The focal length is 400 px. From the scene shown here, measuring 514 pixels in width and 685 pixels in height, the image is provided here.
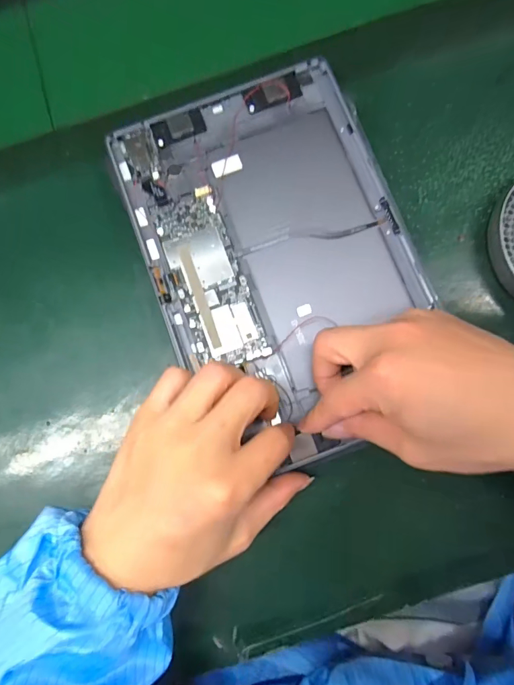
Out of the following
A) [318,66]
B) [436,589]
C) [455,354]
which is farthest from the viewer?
[318,66]

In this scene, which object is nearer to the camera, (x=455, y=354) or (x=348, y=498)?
(x=455, y=354)

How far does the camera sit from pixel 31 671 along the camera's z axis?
183 millimetres

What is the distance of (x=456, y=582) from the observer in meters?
0.25

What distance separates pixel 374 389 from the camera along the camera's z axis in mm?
185

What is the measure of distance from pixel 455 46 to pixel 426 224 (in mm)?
138

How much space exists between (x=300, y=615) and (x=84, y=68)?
1.491 feet

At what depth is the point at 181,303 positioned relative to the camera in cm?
26.8

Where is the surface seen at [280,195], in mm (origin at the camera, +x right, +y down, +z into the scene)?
(16, -103, 281)

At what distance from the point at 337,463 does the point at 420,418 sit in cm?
10.2

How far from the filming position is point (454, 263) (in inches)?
10.84

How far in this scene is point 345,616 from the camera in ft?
0.83

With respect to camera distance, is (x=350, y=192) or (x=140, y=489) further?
(x=350, y=192)

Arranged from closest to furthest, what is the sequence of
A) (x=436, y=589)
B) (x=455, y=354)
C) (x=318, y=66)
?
(x=455, y=354)
(x=436, y=589)
(x=318, y=66)

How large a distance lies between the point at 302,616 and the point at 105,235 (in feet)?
0.92

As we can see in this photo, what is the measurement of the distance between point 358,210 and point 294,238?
4.7cm

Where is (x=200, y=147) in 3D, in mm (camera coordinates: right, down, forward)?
(-40, -138, 282)

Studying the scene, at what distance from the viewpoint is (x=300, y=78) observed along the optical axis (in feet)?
0.93

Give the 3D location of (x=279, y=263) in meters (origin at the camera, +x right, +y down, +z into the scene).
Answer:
(0.015, -0.054, 0.274)

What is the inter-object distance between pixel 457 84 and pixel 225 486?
0.32 metres

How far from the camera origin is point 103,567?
0.640 ft

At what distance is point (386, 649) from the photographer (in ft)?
1.15
